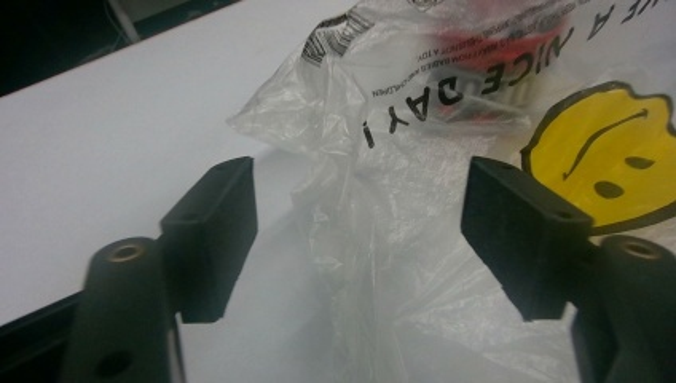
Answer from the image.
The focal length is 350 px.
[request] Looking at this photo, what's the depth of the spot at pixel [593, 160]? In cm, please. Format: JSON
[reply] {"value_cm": 18.2}
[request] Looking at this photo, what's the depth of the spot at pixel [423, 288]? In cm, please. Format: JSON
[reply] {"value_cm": 16.2}
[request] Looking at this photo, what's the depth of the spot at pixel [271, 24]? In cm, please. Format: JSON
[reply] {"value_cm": 36.3}
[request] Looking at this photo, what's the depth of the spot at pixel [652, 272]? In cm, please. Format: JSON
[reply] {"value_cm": 6.5}
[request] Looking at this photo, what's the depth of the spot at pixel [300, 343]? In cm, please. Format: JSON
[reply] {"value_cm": 15.2}
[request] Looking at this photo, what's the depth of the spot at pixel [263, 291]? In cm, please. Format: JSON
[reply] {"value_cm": 16.9}
